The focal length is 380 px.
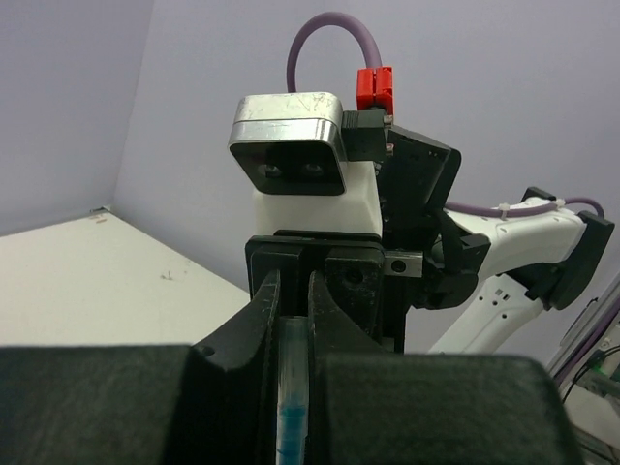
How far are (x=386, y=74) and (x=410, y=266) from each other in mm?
79

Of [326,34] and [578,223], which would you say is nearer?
[578,223]

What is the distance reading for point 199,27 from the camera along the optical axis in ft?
2.564

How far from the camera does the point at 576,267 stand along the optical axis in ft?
1.332

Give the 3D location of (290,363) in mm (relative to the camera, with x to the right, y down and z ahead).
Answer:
(-9, 46, 136)

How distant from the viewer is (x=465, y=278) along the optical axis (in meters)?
0.268

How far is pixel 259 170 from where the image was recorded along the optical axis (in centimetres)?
15.2

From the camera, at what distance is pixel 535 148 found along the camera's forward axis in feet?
2.085

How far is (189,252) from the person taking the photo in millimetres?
907

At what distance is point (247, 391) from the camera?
6.7cm

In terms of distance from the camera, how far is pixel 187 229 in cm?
89.6

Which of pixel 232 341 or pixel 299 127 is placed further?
pixel 299 127

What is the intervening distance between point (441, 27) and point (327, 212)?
626mm

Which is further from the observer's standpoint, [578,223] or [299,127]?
[578,223]

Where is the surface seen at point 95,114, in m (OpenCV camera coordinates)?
(-0.464, -0.254, 0.786)

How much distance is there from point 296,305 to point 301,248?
0.076 feet

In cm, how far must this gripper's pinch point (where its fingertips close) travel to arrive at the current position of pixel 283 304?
0.7

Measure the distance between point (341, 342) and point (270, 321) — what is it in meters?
0.025

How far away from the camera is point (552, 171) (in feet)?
2.081

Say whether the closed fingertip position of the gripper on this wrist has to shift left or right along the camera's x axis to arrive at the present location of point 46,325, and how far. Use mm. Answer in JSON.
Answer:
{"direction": "left", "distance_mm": 384}

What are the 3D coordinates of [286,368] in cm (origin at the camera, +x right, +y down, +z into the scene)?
(-1.1, 4.8, 13.5)

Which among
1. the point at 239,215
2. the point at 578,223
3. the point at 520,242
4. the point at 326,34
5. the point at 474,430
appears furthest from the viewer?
the point at 239,215

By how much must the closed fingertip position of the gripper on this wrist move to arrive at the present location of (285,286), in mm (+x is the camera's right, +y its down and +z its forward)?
(-4, -4, 3)

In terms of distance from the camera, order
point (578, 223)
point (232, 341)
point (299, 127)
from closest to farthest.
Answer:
point (232, 341) < point (299, 127) < point (578, 223)

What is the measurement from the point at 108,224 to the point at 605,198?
978 mm

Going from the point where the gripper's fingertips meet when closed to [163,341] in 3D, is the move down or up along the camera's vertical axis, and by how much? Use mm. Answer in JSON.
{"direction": "down", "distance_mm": 146}

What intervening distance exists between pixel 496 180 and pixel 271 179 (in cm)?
61.4
